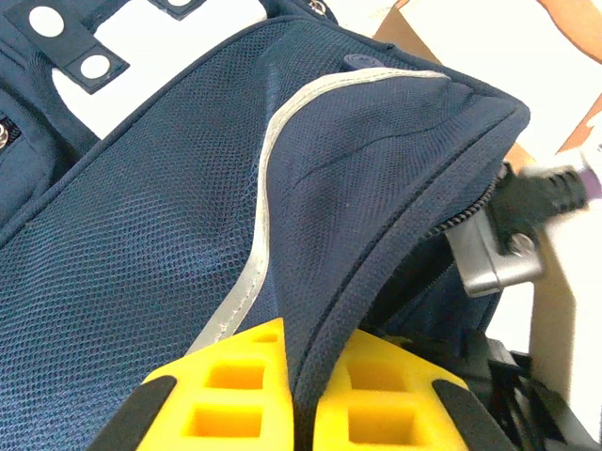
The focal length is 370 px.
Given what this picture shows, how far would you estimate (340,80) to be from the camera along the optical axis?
125 millimetres

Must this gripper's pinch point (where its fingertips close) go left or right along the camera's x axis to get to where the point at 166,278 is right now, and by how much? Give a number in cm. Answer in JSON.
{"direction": "left", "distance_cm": 5.0}

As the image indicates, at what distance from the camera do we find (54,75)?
18.2 centimetres

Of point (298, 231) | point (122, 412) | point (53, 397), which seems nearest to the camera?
point (122, 412)

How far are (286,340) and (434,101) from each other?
0.079 m

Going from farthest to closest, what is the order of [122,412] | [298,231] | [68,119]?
[68,119]
[298,231]
[122,412]

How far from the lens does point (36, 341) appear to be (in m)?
0.130

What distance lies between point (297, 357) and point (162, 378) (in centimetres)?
2.4

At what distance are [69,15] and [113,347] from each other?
0.564ft

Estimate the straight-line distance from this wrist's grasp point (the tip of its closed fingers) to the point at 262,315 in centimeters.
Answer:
2.9

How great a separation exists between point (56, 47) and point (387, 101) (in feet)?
0.569

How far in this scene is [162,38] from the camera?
0.193m

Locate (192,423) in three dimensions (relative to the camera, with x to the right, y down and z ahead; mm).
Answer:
(-17, 32, 59)

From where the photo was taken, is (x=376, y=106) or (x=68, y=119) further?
(x=68, y=119)

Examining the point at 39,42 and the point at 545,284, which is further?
the point at 39,42

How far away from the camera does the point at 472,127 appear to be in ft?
0.290

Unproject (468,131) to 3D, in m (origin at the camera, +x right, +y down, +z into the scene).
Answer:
(0.040, -0.022, 0.087)

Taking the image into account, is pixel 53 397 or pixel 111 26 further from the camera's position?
pixel 111 26

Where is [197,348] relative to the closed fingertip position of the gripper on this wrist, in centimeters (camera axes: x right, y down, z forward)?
(-3.6, 1.3, 3.0)

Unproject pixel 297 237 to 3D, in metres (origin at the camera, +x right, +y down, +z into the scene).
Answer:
(0.000, 0.003, 0.091)

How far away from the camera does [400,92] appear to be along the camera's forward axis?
11.1 centimetres

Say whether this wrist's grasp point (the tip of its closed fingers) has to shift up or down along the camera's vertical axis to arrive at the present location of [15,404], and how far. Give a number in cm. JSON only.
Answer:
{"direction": "down", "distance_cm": 3.1}

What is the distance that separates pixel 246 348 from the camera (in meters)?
0.075

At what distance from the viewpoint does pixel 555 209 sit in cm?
9.4

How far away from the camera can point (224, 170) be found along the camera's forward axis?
0.148 m

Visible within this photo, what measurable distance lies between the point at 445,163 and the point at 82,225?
13.6cm

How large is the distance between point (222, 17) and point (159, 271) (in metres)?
0.143
